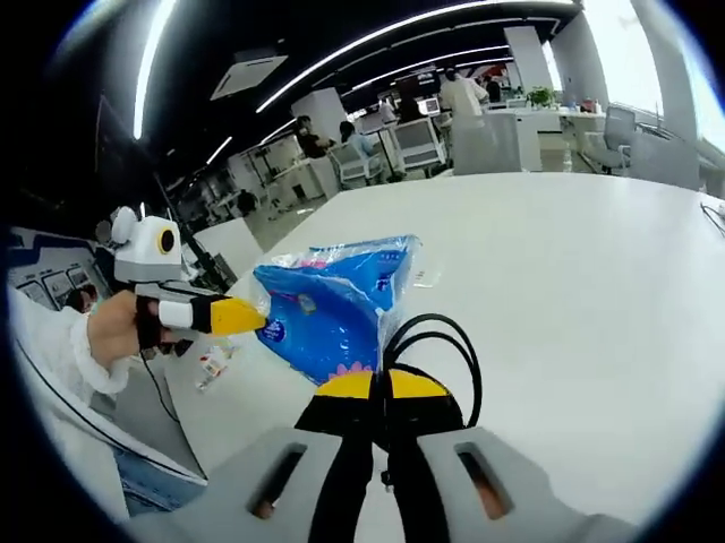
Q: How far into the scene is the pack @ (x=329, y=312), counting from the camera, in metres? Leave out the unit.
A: 0.165
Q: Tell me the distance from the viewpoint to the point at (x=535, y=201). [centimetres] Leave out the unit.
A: 55.5
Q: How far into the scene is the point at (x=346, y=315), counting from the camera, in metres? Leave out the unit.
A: 0.154
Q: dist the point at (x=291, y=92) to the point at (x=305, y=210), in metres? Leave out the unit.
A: 3.044
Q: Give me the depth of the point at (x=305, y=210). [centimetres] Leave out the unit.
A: 409.7
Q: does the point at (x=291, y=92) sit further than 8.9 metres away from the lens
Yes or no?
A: No
